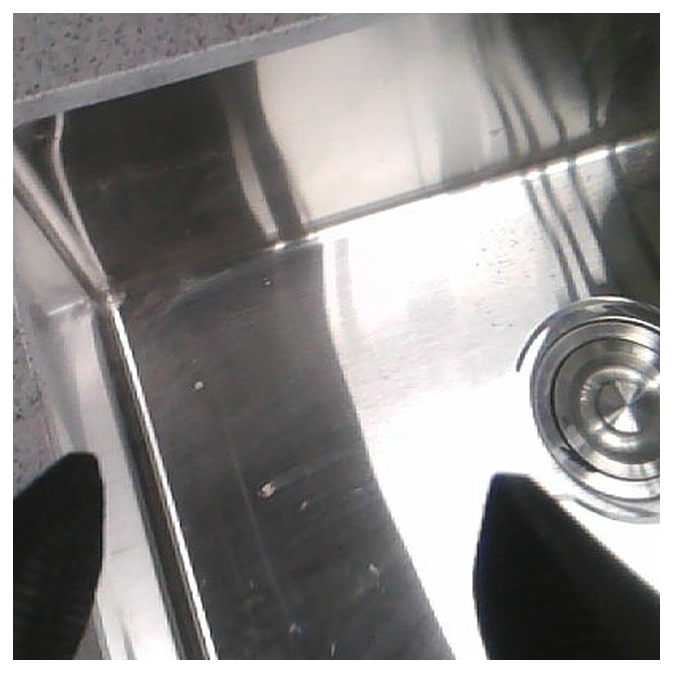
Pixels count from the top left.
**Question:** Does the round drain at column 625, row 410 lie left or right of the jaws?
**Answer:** right

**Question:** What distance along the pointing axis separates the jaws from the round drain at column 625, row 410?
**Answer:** 29.8 cm

